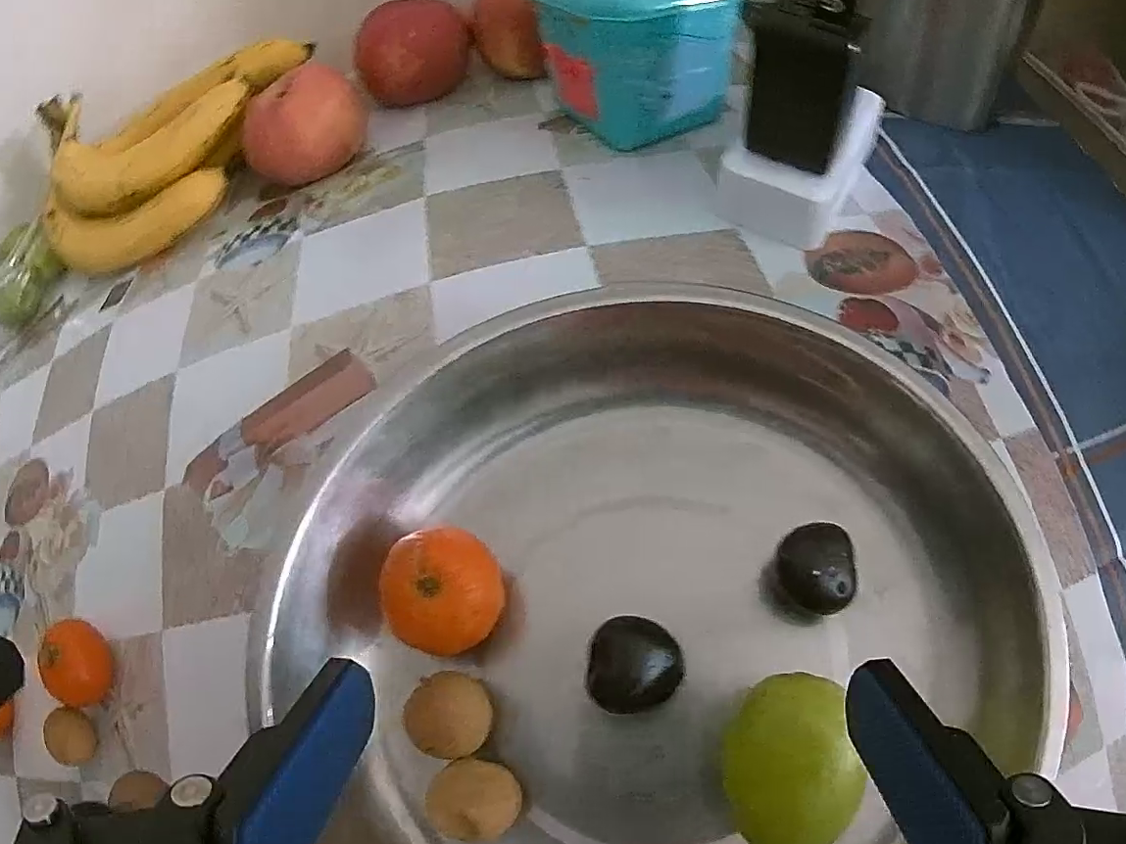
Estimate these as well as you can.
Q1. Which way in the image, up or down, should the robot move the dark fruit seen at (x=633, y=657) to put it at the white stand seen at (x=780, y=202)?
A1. up

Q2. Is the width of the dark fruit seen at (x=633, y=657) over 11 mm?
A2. yep

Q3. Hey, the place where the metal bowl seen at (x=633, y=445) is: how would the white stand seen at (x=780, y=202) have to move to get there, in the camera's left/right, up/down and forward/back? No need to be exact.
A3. left: 61 mm, down: 101 mm and back: 17 mm

